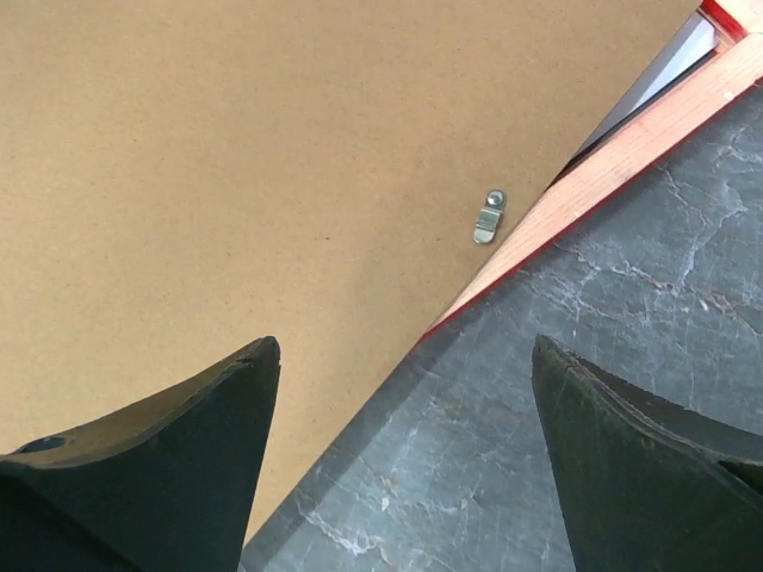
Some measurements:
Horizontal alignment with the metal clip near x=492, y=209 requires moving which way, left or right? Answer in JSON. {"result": "right"}
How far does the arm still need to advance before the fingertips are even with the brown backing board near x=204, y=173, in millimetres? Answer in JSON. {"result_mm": 110}
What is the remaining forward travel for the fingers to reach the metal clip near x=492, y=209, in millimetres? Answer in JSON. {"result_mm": 74}
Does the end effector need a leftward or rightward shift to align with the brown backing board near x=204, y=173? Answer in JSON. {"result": "left"}
